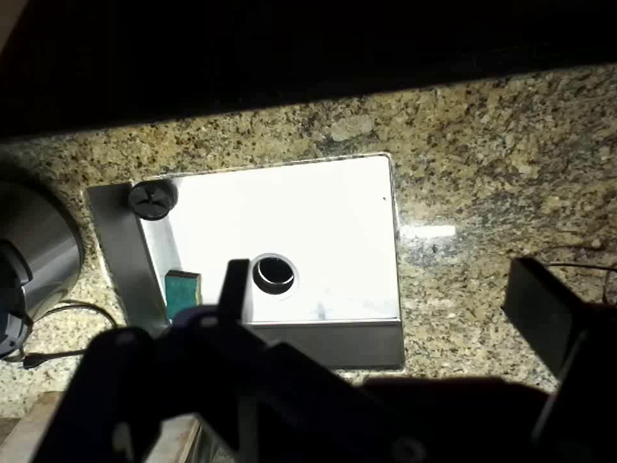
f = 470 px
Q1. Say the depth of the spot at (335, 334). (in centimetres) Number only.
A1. 97.9

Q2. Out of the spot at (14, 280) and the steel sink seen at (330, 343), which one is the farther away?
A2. steel sink seen at (330, 343)

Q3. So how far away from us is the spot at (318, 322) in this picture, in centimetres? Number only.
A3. 102.5

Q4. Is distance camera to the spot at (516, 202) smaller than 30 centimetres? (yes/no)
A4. no

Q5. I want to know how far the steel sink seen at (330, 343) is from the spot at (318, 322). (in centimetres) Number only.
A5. 8.0

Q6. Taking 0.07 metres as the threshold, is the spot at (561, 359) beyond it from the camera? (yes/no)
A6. yes

